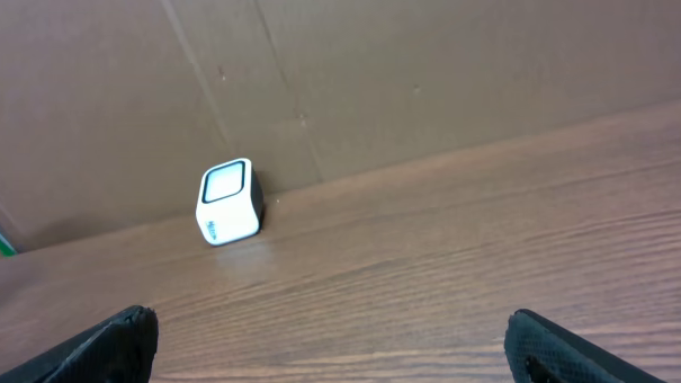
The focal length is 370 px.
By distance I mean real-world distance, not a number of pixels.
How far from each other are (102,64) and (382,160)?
0.505m

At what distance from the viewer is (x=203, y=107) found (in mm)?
626

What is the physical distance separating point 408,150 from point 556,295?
0.353m

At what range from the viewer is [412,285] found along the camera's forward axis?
361mm

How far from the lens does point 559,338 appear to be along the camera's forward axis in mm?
75

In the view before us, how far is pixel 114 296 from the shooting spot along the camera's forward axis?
52.4cm

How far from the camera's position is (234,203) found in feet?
1.762

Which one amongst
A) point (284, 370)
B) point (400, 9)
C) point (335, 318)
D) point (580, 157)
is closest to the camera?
point (284, 370)

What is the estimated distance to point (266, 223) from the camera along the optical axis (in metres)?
0.584

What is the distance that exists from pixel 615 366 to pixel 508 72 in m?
0.548

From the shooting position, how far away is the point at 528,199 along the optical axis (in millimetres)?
427

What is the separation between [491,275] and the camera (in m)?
0.342

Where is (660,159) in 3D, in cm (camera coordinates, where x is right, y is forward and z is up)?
(36.3, 41.8, 3.6)

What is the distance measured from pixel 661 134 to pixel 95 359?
60.5 centimetres

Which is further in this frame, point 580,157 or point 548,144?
point 548,144

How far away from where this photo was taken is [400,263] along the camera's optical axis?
396mm

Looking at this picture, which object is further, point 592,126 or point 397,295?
point 592,126

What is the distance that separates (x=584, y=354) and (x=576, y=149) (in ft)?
1.680

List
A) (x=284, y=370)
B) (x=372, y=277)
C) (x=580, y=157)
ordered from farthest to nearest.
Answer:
(x=580, y=157) → (x=372, y=277) → (x=284, y=370)

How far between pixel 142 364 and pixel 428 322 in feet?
0.883

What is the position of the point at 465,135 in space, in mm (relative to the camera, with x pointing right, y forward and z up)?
(200, 587, 89)

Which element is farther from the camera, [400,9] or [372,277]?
[400,9]

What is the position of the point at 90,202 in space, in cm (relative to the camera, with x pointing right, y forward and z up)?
(-53.6, 76.7, -2.3)
